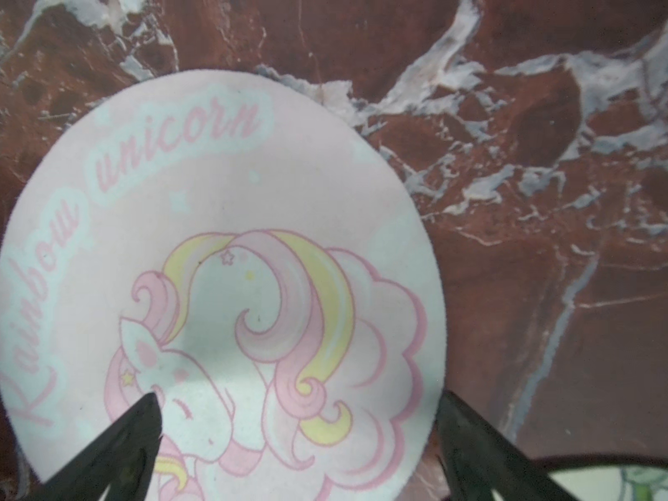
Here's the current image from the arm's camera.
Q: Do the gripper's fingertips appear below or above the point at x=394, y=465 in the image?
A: above
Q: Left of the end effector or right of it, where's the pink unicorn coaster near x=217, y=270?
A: left
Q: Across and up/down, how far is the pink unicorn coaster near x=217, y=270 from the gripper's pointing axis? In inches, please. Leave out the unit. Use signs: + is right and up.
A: -1.2, 1.3
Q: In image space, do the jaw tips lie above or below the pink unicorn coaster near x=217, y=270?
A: below
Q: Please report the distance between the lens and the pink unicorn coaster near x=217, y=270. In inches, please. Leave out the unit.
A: 4.2
